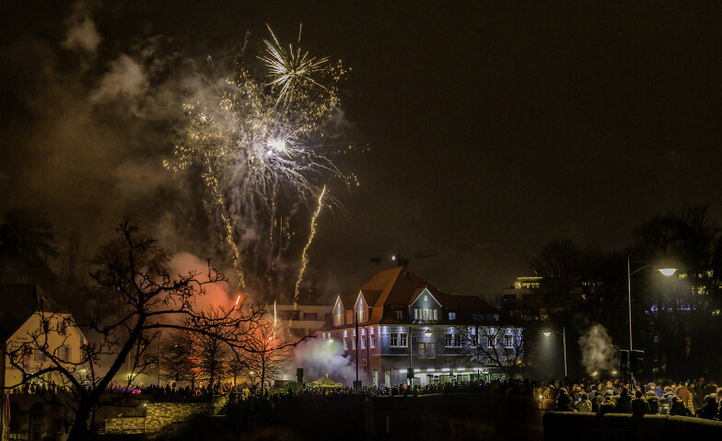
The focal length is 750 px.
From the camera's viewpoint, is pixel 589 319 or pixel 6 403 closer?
pixel 6 403

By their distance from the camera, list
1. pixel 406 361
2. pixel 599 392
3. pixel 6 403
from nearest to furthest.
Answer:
1. pixel 599 392
2. pixel 6 403
3. pixel 406 361

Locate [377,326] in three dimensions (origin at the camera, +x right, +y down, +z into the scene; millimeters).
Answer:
(1517, 9970, 70812)

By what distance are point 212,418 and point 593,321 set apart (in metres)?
28.9

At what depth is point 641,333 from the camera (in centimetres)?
4997

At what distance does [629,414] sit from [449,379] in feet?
177

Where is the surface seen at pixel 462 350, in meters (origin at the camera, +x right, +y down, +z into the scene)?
(9.89, 12.62, 73.12)

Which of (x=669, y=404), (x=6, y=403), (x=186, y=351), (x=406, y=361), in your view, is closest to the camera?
(x=669, y=404)

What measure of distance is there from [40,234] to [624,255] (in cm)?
4503

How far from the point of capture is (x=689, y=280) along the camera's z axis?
46.0m

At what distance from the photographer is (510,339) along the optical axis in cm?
7231

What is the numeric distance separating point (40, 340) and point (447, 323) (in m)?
38.3

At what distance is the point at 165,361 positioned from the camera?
2119 inches

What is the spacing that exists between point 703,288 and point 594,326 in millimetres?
9711

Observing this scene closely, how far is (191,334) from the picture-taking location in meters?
49.7

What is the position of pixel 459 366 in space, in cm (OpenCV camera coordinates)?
(957, 1415, 7269)

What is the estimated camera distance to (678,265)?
45.3 m

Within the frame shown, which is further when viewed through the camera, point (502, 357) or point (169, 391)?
point (502, 357)

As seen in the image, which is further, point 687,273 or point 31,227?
point 31,227

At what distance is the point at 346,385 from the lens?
2815 inches

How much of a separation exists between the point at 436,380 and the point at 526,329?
1288cm

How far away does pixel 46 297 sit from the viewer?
4991 cm

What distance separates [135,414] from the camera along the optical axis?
41.6m
